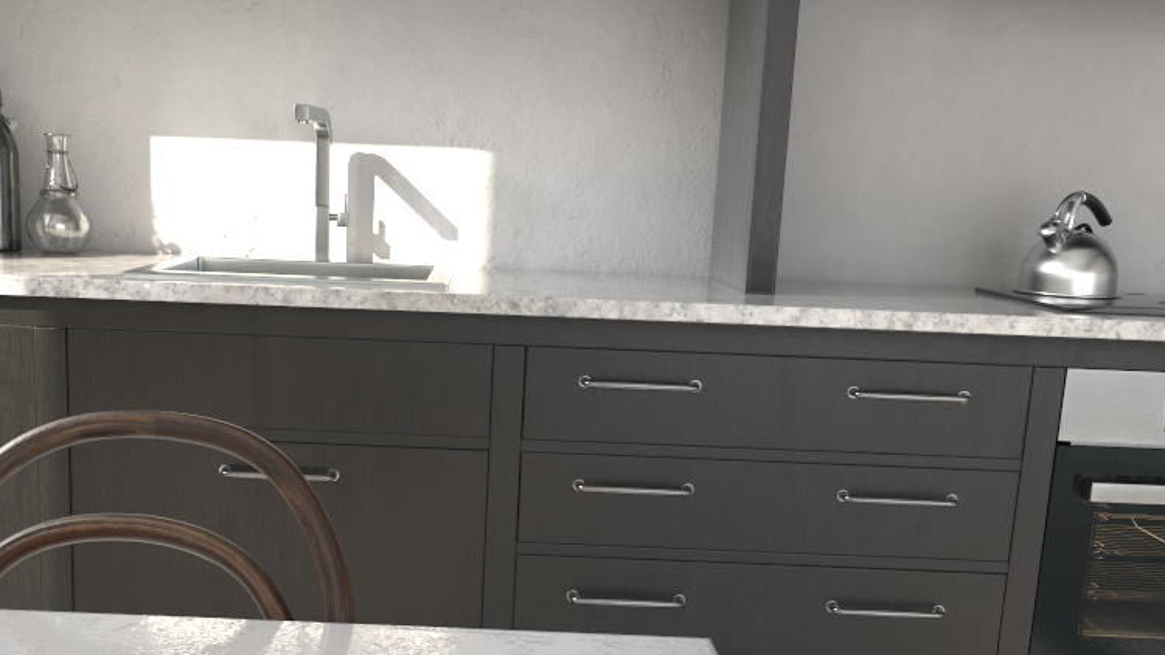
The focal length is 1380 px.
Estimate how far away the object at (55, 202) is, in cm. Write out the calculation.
Edge pixels: (59, 134), (58, 255)
Real size ~ 22.9 cm
Apparent size = sqrt((59 - 58)**2 + (255 - 134)**2) = 121 px
Distance = focal length * real size / apparent size = 1380 * 22.9 / 121 = 261.2 cm
